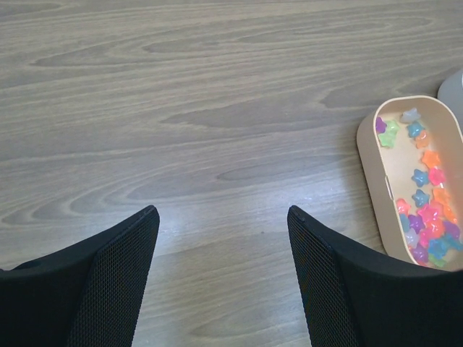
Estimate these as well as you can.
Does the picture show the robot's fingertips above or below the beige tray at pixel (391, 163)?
Below.
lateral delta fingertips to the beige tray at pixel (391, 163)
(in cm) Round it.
19 centimeters right.
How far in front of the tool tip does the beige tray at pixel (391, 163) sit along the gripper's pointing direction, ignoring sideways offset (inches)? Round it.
6 inches.
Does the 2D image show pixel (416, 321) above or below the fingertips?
Below.
